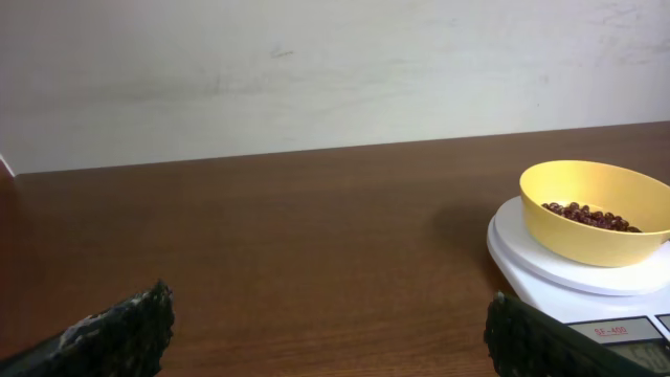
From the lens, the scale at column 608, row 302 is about 10.5 inches away.
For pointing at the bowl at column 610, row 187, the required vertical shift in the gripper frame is down.
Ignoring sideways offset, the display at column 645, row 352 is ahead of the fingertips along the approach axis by 3.6 inches.
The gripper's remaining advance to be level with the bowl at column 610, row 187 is 8.8 inches.
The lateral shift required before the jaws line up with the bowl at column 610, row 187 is 10.5 inches right.
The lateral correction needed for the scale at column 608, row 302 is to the right.
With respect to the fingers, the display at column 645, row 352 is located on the right.
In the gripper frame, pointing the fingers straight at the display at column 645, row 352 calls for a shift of 8.5 inches right and 5.2 inches down.
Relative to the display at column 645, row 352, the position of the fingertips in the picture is higher.
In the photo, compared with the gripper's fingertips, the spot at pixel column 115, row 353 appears lower.
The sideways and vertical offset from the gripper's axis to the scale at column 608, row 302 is 8.5 inches right and 4.9 inches down.
